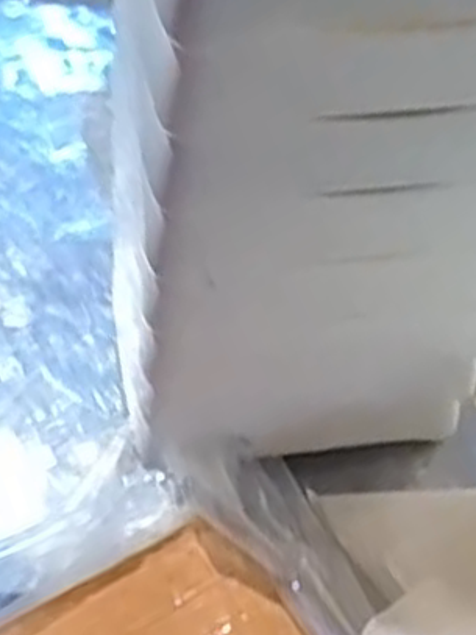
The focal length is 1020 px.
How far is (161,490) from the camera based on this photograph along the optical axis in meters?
0.45

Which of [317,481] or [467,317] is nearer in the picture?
[467,317]

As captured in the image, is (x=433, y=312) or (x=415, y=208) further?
(x=433, y=312)

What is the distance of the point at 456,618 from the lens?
0.41 m

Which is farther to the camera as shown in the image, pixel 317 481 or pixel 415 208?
pixel 317 481

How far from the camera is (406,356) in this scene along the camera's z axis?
436mm

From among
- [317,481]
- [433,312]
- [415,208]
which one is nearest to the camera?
[415,208]

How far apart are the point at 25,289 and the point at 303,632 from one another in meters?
0.23

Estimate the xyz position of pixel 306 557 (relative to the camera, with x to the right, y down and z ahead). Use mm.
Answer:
(29, 101, 448)

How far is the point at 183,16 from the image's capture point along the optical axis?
0.28 meters

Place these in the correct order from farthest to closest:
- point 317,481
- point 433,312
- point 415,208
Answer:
point 317,481
point 433,312
point 415,208

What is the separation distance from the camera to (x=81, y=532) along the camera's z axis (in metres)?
0.43

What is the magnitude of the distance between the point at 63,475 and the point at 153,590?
0.07 meters

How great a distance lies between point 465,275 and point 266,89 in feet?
0.45

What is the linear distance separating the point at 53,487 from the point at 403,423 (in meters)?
0.17

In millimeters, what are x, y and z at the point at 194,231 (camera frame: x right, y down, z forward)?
(-15, -30, 358)

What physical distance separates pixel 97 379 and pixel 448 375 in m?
0.17

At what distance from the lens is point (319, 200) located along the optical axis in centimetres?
35.4

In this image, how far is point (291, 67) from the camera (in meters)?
0.30

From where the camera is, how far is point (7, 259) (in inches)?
21.82

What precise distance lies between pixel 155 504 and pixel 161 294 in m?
0.11

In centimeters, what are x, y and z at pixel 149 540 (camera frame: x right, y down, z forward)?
(-3.9, 9.6, 45.2)

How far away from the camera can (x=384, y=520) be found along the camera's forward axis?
1.480 ft
